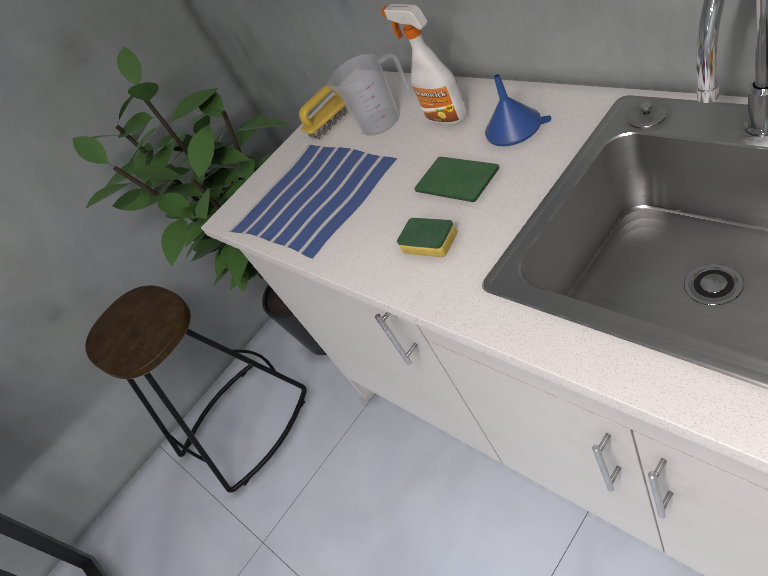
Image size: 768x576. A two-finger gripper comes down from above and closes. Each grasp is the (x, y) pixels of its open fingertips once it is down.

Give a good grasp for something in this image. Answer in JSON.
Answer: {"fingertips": [[490, 98], [514, 86]]}

